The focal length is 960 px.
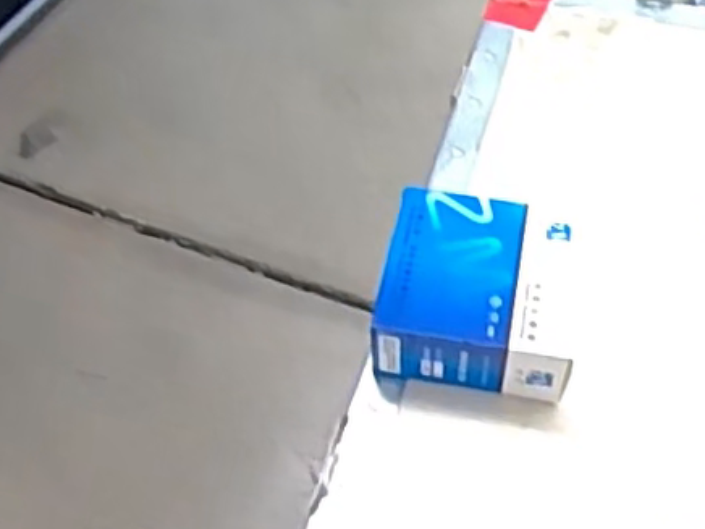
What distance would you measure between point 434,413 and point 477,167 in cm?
15.0

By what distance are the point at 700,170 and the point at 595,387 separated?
0.148 metres

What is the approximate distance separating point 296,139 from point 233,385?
0.322 metres

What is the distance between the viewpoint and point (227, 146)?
116.4 cm

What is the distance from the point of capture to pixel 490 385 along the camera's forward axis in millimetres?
426

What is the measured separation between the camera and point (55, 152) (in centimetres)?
116.3

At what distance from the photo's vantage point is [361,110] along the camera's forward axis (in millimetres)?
1174

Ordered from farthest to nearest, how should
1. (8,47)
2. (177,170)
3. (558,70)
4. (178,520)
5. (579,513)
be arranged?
(8,47) > (177,170) > (178,520) > (558,70) > (579,513)

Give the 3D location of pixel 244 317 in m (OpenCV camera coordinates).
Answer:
(-0.113, 0.056, 1.025)

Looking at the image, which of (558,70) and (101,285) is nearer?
(558,70)

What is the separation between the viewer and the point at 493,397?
0.431m

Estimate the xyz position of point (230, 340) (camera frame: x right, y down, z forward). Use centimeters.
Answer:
(-12.7, 8.0, 101.5)

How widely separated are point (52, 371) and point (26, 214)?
194 millimetres

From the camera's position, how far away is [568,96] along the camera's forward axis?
545 mm

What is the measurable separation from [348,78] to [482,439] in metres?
0.840

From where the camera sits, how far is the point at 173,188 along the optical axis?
3.663 feet

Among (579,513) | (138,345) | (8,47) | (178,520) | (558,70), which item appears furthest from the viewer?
(8,47)

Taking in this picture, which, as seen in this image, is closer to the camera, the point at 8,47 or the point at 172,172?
the point at 172,172

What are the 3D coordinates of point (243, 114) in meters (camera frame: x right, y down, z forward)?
(-0.133, -0.184, 1.190)

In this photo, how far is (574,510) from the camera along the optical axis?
0.400 m

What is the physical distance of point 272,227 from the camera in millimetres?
1085

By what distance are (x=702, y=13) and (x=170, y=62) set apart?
2.668 feet
